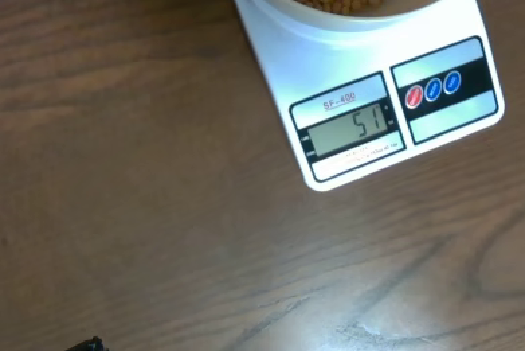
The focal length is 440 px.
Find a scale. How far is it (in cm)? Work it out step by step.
Pixel: (386, 89)
Endpoints: (269, 86), (477, 6)
Apparent span = sqrt((477 - 269)**2 + (86 - 6)**2) = 223 px
Physical span ~ 15.0 cm
Depth = focal length * physical span / apparent span = 440 * 15.0 / 223 = 29.6 cm
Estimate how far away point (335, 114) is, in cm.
28.9
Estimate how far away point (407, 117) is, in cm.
29.7
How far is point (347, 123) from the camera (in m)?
0.291
